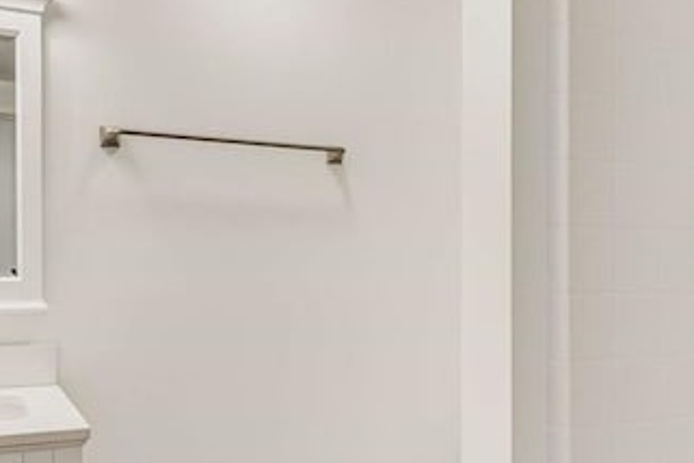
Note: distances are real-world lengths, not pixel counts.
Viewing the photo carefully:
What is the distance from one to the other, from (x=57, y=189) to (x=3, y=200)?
0.14m

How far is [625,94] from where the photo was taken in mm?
1109

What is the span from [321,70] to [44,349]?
1154 millimetres

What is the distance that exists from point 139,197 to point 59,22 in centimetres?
49

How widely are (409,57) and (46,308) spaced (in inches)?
54.1

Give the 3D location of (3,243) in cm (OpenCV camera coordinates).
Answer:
(-88, 3, 170)

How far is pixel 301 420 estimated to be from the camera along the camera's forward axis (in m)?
2.08

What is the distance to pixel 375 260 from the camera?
88.6 inches

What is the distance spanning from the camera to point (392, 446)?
224cm

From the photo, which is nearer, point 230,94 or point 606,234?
point 606,234

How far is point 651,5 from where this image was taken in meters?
1.15

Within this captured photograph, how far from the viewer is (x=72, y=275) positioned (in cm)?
178

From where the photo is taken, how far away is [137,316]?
1855mm

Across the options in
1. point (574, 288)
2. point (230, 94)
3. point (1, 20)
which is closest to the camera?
point (574, 288)

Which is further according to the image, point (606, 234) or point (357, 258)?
point (357, 258)

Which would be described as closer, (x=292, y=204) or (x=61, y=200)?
(x=61, y=200)

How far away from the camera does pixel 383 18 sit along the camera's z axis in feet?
7.68

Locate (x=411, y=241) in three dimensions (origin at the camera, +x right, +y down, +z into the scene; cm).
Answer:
(20, 4, 233)

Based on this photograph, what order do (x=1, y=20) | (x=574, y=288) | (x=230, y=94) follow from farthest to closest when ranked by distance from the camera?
1. (x=230, y=94)
2. (x=1, y=20)
3. (x=574, y=288)

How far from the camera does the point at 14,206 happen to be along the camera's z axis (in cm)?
172

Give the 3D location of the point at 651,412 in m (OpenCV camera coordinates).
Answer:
(0.44, 0.27, 1.10)

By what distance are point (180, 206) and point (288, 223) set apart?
1.10 ft

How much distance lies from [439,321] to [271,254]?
64cm
